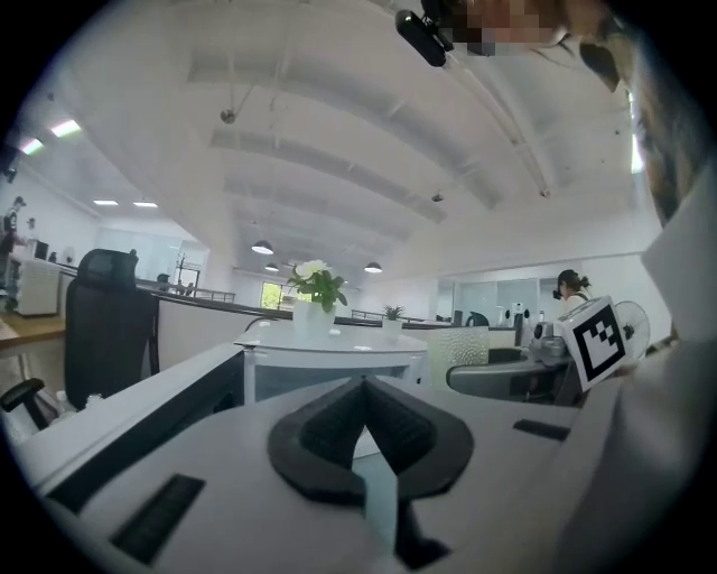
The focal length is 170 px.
**distance camera point (397, 176)
I need it in cm. Answer in a sentence.**
Point (397, 176) sits 286 cm from the camera.

**How far apart are point (464, 267) and point (500, 214) in real space, point to point? I need it in cm. Answer in a sentence.**
The segment joining point (464, 267) and point (500, 214) has a length of 133 cm.

**What is the true 3D distance from point (205, 242) to point (266, 188)? I need it in cm. Answer in a sentence.**
The 3D distance between point (205, 242) and point (266, 188) comes to 248 cm.

**Is point (428, 244) in front of point (500, 214), as seen from the camera? Answer yes or no.**
No.

**How far is point (464, 267) from me, looking through this camera? I need it in cm. Answer in a sentence.**
The camera is separated from point (464, 267) by 335 cm.

**From point (428, 244), how far is point (397, 176)? I need it in cm. Answer in a sentence.**
The estimated distance from point (397, 176) to point (428, 244) is 208 cm.

